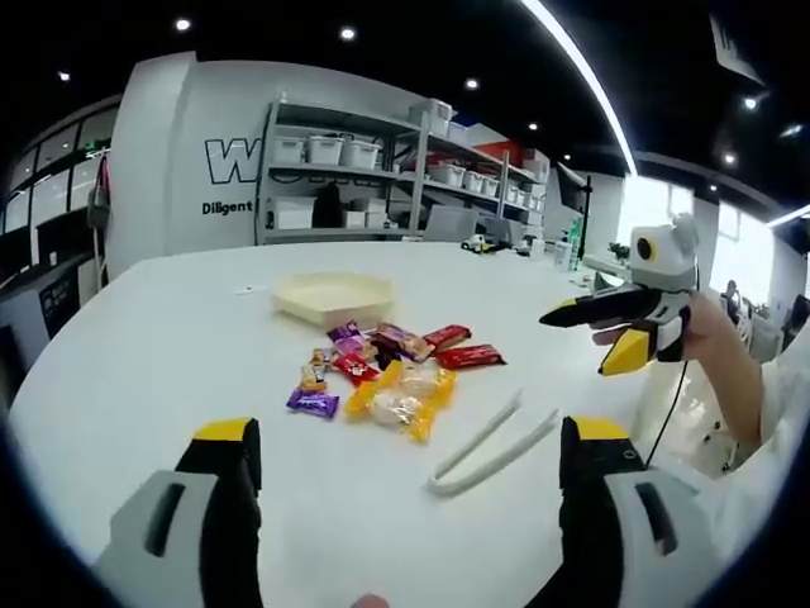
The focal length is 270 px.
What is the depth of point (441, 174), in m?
2.815
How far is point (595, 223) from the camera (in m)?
3.941
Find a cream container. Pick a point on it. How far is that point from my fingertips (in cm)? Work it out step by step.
Where the fingertips would meet: pixel (404, 407), depth ≈ 12.4 cm
Cream container: pixel (336, 298), depth ≈ 45.7 cm
Forward = object depth - fingertip depth = 45.7 - 12.4 = 33.3 cm
Right of the fingertips ≈ -12.7 cm
Down from the fingertips ≈ -6.2 cm
Total distance = √(forward² + right² + down²) = √(33.3² + (-12.7)² + (-6.2)²) = 36.2 cm
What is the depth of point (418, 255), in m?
0.988
